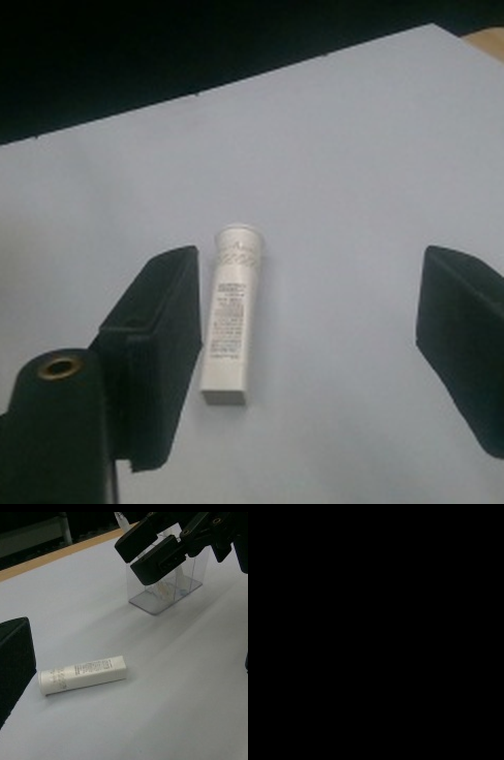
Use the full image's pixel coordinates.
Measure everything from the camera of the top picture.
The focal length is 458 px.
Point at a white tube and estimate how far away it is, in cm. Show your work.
Location: (233, 313)
Edges: (211, 313), (254, 317)
Apparent size = sqrt((254 - 211)^2 + (317 - 313)^2) = 43 px
Actual size: about 1.9 cm
Distance from the camera = focal length * actual size / apparent size = 458 * 1.9 / 43 = 20.2 cm
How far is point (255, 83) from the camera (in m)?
0.38
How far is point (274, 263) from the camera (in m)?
0.25
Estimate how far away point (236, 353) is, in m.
0.20
